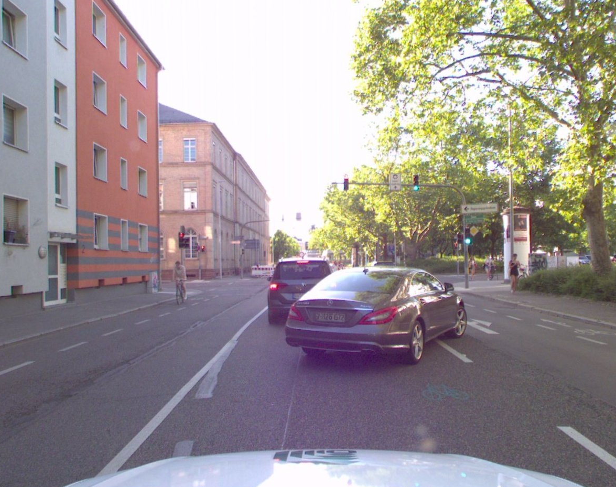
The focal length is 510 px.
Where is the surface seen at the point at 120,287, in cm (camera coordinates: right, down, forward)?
(-837, 194, 2261)

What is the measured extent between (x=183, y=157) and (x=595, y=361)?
1636 inches

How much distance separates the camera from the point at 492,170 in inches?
1929

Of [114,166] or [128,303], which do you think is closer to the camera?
[128,303]

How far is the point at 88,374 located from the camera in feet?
24.2

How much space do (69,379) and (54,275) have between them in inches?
469

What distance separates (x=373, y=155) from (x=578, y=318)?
119 ft

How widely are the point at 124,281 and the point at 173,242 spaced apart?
22037mm

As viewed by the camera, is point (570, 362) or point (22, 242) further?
point (22, 242)

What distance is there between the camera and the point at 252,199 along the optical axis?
70182 millimetres

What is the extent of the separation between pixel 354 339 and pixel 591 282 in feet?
42.6

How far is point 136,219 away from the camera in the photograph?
960 inches

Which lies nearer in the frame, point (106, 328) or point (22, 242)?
point (106, 328)

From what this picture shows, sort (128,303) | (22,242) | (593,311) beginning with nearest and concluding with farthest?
(593,311), (22,242), (128,303)

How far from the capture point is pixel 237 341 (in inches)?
394

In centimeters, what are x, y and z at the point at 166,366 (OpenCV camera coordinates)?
(-213, 183, 760)

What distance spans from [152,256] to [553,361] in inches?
878

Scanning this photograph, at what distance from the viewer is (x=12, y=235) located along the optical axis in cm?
1425

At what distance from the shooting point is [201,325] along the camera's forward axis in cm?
1271

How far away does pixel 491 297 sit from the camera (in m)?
19.8

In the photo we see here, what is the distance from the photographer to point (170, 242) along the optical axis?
44.6 meters

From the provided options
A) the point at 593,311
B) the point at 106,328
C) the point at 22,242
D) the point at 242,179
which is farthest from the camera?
the point at 242,179

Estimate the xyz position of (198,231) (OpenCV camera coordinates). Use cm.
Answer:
(-968, -99, 4469)
